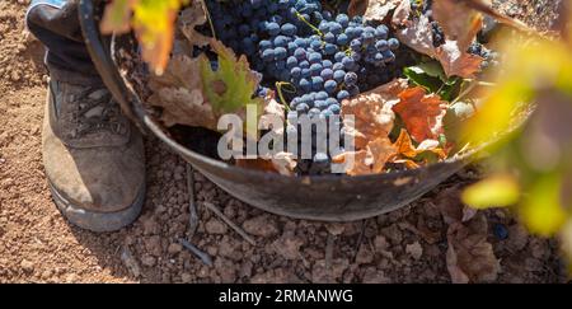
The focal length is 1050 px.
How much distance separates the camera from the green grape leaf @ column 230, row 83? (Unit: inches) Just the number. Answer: 40.9
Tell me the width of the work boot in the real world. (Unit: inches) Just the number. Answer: 4.3
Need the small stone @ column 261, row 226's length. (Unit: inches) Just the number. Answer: 1.5
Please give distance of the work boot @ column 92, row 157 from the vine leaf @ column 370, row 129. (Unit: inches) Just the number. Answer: 12.4
